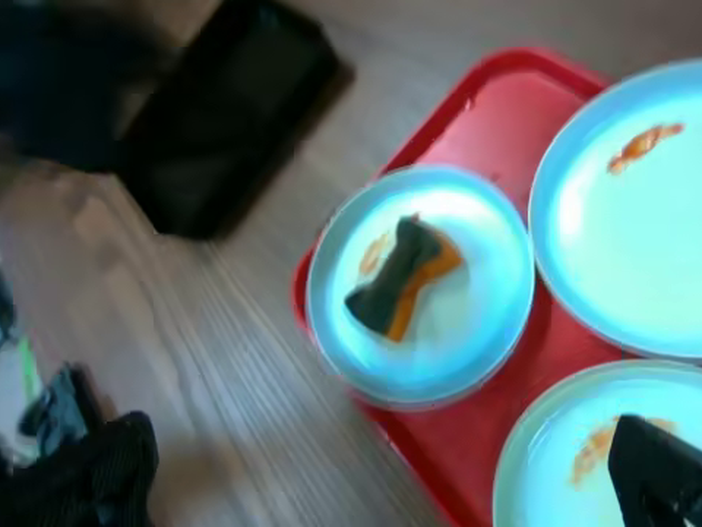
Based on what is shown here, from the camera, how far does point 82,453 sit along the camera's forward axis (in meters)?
0.077

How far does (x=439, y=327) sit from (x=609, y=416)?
0.128m

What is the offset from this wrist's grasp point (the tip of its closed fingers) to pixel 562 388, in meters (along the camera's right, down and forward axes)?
(0.131, 0.047, 0.204)

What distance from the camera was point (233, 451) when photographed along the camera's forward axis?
427mm

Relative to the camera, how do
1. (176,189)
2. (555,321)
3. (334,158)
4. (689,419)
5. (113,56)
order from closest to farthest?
(113,56) < (689,419) < (555,321) < (334,158) < (176,189)

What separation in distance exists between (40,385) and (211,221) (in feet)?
1.006

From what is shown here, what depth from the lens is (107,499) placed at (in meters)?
0.083

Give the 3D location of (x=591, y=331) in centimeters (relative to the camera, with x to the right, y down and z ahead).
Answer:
(16.2, 4.6, 30.7)

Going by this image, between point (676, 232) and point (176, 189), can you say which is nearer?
point (676, 232)

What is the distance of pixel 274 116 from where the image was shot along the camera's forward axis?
0.479 meters

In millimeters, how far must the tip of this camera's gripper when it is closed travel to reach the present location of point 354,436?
297

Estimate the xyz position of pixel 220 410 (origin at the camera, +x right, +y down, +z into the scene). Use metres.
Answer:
(-0.120, 0.136, 0.447)

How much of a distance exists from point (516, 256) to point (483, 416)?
0.380ft

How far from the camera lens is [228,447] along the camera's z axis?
0.431 meters

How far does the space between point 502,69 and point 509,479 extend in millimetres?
320

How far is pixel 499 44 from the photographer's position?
1.332 ft

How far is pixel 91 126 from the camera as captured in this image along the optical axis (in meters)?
0.202

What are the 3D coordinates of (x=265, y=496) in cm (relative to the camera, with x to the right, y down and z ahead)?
(-7.0, 19.3, 39.8)

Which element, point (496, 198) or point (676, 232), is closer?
point (676, 232)

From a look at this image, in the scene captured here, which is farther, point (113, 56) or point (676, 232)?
point (676, 232)

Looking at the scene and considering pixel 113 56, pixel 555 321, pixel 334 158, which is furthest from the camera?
pixel 334 158

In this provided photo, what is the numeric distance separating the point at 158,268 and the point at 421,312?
1.055 ft

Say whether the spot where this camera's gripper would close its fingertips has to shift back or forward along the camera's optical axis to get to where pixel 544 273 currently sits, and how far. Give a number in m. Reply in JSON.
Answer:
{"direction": "forward", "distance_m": 0.218}

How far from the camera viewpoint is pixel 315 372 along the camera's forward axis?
1.337 ft

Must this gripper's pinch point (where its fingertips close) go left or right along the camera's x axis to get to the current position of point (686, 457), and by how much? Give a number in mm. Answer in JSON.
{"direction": "right", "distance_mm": 46}

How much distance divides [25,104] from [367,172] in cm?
28.5

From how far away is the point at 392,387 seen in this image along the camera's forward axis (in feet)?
1.187
